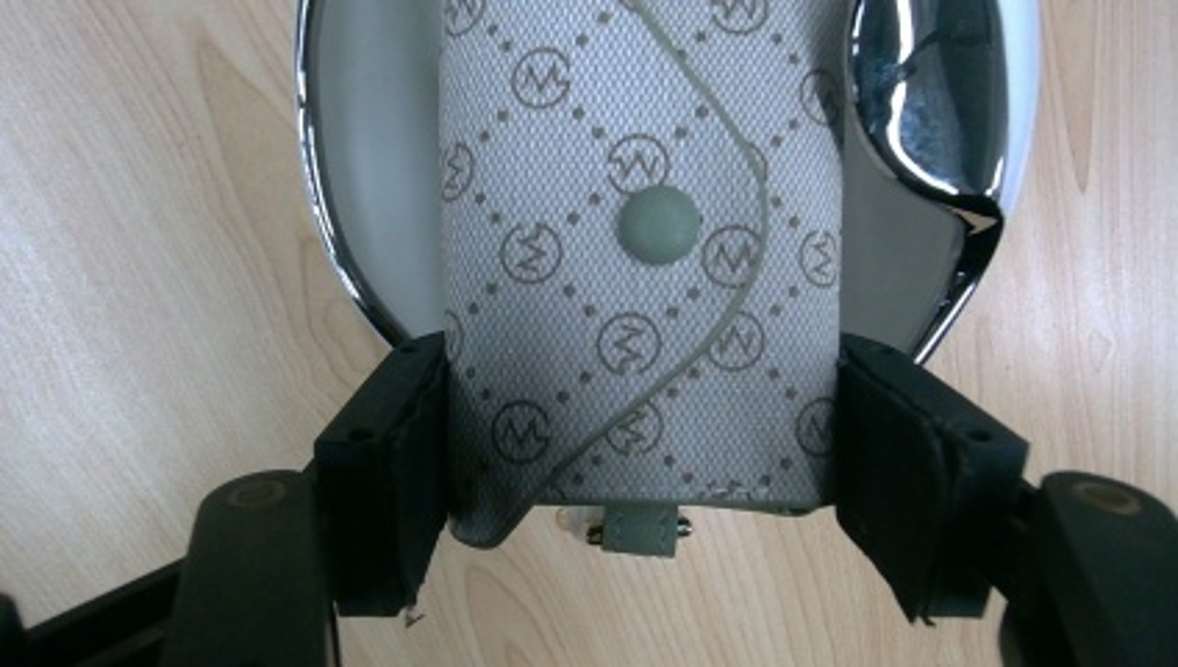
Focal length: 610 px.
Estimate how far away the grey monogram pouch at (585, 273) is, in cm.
8.2
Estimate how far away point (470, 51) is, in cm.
7.9
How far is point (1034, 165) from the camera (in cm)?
23.1
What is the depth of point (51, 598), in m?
0.187
